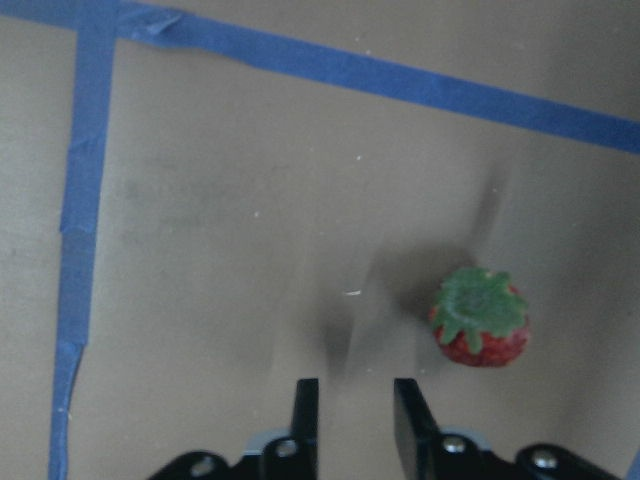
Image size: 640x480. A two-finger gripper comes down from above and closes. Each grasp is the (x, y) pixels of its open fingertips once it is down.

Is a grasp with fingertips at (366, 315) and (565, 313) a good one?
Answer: Yes

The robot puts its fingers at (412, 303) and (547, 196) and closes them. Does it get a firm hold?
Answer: No

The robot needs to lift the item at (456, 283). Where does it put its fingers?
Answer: [[409, 362], [533, 254]]

